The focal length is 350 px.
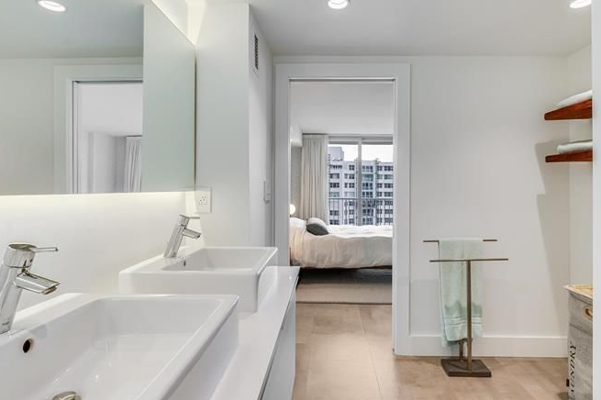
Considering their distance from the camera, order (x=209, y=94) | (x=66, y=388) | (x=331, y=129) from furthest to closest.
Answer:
(x=331, y=129), (x=209, y=94), (x=66, y=388)

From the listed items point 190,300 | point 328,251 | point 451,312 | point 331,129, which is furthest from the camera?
point 331,129

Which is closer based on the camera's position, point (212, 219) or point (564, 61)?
point (212, 219)

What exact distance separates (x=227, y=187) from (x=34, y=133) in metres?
1.02

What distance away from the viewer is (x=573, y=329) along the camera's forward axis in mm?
1972

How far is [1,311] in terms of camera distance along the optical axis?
0.75 m

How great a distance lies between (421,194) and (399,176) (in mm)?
217

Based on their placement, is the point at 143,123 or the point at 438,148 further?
the point at 438,148

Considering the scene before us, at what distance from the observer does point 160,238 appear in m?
1.73

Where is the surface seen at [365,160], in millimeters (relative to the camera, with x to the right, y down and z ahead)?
(1296, -788, 6914)

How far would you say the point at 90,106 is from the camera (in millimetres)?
1191

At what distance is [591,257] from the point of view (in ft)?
7.86

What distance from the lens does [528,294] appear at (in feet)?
8.55

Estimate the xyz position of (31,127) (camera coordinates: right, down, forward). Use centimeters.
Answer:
(-71, -19, 98)

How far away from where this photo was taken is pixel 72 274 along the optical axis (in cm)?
119

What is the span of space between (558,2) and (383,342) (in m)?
2.56

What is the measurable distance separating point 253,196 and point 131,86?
871mm

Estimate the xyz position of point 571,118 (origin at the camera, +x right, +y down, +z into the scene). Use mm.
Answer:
(1789, -536, 2245)

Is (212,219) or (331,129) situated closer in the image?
(212,219)

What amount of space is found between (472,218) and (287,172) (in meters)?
1.45

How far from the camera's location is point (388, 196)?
22.4ft

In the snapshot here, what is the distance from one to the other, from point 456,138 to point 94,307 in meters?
2.51

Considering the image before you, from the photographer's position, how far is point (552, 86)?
256 centimetres
